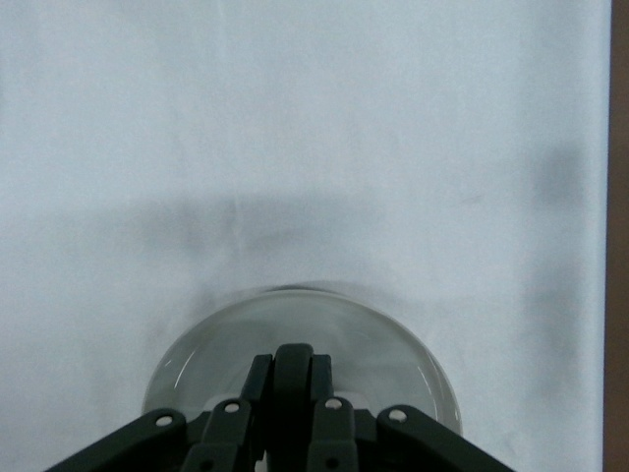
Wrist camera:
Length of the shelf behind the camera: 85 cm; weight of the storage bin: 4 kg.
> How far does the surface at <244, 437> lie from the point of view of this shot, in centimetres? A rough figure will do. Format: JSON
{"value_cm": 10}
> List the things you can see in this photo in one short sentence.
There is a black gripper, a round pale dish, a white cloth-like surface and a strip of brown at the right edge.
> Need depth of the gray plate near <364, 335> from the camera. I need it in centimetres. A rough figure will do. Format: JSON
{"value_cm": 22}
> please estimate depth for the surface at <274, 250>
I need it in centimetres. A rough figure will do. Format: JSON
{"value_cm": 22}
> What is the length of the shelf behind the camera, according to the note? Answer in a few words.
85 cm
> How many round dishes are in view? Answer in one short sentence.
There is one round dish in view.
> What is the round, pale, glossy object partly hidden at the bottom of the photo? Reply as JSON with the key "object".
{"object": "plate or shallow dish"}
